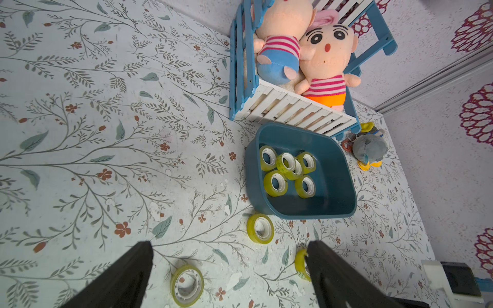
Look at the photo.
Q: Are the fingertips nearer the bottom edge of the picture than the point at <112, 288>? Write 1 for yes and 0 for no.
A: 0.
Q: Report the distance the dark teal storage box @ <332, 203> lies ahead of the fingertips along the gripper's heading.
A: 9.7 in or so.
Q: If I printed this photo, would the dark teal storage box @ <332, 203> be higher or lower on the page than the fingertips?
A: The dark teal storage box @ <332, 203> is higher in the photo.
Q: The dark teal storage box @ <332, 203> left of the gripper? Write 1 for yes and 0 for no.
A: 0
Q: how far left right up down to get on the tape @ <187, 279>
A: About 2.6 in left and 6.8 in down.
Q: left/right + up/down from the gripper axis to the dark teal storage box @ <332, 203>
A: Go 9.1 in right and 7.6 in down.
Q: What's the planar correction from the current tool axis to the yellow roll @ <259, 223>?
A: The gripper should go 1.8 in right and 6.6 in down.
